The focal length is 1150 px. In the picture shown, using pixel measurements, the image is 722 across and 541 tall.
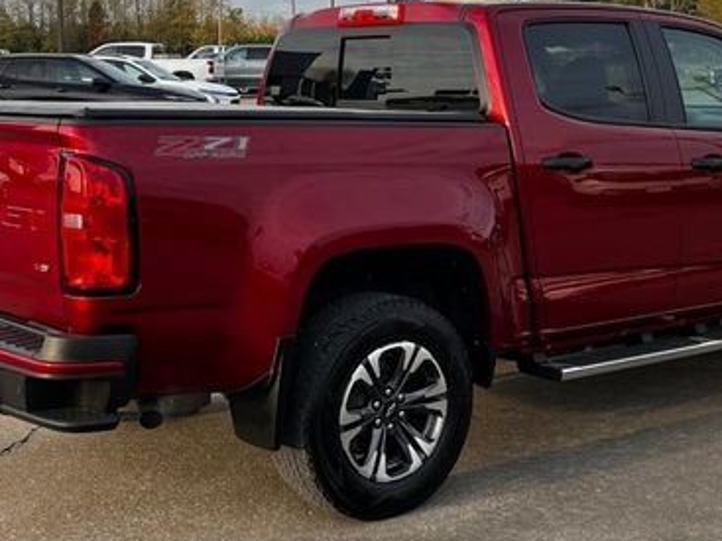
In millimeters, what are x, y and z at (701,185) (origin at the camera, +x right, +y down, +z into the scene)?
(1514, -375, 5044)

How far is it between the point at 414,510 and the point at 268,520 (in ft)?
1.76

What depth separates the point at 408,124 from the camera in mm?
4166

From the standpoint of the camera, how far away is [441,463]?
435 cm

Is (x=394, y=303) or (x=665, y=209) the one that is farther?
(x=665, y=209)

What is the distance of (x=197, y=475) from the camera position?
15.5 feet

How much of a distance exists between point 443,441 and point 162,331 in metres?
1.22

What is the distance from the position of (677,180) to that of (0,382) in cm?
289

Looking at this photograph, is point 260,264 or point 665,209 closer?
point 260,264

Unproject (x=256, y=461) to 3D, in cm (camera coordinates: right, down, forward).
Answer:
(-43, 79, 488)

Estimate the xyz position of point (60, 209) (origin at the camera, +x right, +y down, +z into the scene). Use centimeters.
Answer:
(-91, -19, 355)

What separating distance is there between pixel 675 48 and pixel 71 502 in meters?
3.25

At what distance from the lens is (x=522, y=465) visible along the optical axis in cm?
481

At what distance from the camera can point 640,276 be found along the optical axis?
4.89 metres

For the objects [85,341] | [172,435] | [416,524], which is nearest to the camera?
[85,341]

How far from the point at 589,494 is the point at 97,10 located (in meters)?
77.0

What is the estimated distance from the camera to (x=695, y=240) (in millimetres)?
5066

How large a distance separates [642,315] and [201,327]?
2.11 meters

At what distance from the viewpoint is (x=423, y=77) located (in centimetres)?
483

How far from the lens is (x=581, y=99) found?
475 cm

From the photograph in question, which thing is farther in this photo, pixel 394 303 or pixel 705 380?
pixel 705 380

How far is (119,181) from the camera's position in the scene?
349 cm

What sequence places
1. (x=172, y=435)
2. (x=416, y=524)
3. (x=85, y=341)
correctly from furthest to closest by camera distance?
(x=172, y=435) > (x=416, y=524) > (x=85, y=341)
